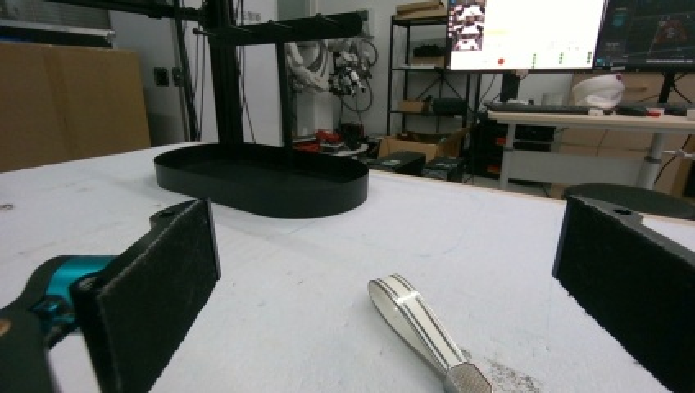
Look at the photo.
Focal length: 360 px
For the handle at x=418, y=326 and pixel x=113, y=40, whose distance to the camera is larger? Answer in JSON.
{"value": "pixel x=113, y=40"}
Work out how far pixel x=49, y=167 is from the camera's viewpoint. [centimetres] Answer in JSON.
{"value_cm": 52.0}
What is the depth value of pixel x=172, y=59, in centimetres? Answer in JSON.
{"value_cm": 216.9}
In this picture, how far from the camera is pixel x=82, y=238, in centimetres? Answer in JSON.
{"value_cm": 30.2}
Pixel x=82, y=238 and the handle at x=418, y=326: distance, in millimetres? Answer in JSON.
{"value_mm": 291}
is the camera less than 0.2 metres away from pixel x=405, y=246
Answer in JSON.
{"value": false}
